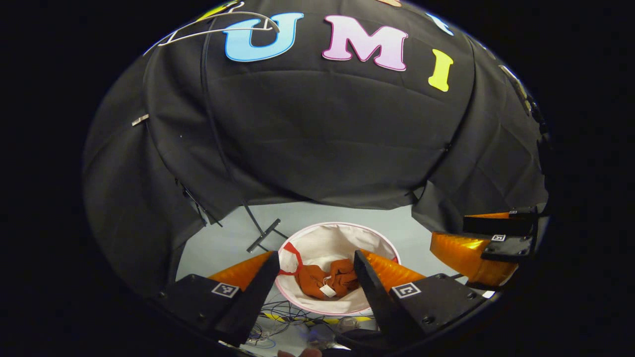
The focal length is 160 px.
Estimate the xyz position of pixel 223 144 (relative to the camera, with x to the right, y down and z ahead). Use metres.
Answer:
(-0.438, -0.199, 0.631)

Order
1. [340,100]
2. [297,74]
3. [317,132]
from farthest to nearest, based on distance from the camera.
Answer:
[317,132]
[340,100]
[297,74]

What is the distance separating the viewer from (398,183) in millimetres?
974

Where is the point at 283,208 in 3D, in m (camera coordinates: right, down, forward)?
(-0.246, 0.226, 1.131)

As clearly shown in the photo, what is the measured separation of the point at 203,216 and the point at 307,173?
3.130ft

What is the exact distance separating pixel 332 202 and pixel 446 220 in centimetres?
97.5

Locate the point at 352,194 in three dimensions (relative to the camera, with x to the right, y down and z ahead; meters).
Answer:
(0.235, 0.095, 1.027)

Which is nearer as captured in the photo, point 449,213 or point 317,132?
point 317,132

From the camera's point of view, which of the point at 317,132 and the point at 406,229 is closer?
the point at 317,132

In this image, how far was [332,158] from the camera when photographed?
0.762 metres

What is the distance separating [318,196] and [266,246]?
1.723 feet

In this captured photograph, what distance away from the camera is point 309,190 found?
3.112ft

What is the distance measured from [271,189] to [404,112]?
0.862 m

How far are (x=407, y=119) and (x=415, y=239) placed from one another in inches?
40.45

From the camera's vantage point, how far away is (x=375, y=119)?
596 mm

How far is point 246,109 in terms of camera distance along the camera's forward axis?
524 mm

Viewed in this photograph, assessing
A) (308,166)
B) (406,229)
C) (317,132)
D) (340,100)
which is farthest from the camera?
(406,229)

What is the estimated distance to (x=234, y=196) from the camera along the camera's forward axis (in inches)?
37.37

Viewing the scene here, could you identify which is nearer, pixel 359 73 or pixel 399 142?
pixel 359 73

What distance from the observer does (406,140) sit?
690mm

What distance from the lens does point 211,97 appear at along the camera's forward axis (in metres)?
0.448

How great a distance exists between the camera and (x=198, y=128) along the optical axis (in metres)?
0.549

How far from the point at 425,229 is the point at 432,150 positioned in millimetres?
774
